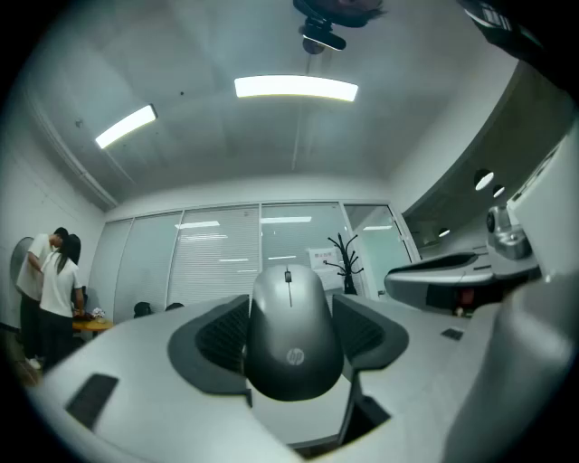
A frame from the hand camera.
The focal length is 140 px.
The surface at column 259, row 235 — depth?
About 150.0 cm.
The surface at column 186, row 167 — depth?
About 194.0 cm.
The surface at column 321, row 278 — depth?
About 133.1 cm.
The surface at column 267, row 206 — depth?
About 169.6 cm.
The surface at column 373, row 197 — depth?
About 191.6 cm.
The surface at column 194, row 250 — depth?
About 135.2 cm.
